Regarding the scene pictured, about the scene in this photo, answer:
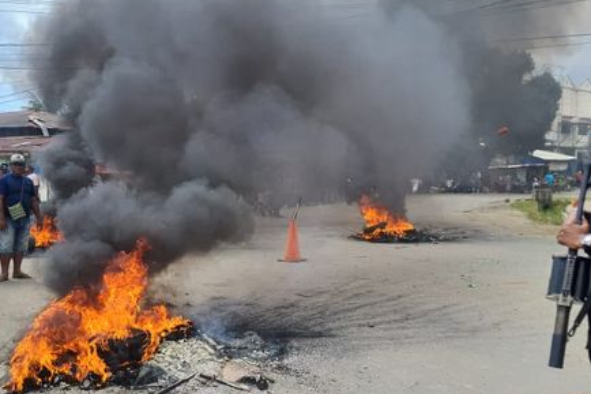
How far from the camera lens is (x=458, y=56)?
1285cm

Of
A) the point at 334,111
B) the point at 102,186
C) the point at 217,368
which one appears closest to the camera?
the point at 217,368

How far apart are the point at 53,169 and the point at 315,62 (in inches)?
130

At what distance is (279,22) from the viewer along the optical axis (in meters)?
6.86

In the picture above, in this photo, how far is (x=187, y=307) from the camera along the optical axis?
6354mm

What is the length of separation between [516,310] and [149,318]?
4179 millimetres

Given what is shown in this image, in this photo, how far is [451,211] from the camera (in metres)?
23.3

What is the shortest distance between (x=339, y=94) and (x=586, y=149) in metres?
61.1

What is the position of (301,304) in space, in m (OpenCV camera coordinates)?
(0.07, 1.25, 6.73)

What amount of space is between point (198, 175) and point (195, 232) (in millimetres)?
681

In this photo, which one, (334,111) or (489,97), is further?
(489,97)

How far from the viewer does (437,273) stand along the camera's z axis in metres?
9.17

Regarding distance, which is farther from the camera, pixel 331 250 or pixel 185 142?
pixel 331 250

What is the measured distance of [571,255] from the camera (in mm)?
2850

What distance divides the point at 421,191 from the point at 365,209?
2474cm

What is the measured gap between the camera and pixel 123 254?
15.9 feet

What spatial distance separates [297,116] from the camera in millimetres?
6759

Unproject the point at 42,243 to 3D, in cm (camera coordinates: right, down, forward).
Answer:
(-420, 76, 937)

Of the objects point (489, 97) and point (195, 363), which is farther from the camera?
point (489, 97)

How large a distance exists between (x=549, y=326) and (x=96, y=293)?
4394 mm

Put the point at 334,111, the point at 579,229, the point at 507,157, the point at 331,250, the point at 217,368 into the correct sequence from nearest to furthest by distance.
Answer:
the point at 579,229 < the point at 217,368 < the point at 334,111 < the point at 331,250 < the point at 507,157

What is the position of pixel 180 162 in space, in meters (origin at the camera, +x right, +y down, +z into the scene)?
(-1.14, -0.33, 5.71)

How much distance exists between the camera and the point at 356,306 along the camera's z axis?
6.76 metres
